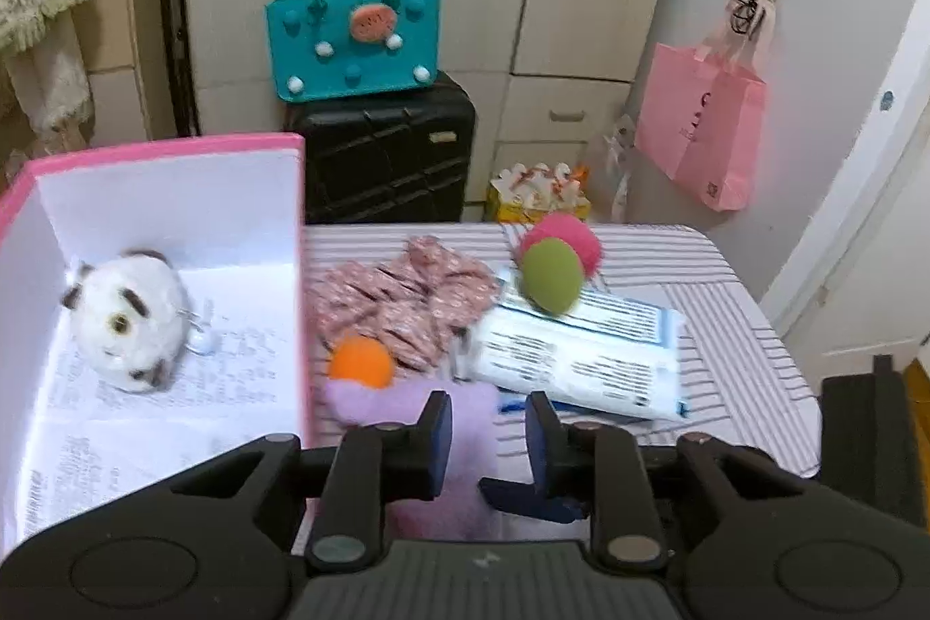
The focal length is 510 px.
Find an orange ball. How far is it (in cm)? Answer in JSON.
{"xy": [360, 360], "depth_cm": 27.2}
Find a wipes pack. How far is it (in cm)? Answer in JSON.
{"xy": [585, 356], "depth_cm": 30.6}
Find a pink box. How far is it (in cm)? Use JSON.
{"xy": [160, 153], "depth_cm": 26.6}
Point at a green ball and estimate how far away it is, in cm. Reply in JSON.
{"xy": [551, 278], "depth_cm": 31.7}
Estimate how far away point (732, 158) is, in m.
0.819
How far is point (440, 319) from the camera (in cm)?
30.9
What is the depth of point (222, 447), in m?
0.249
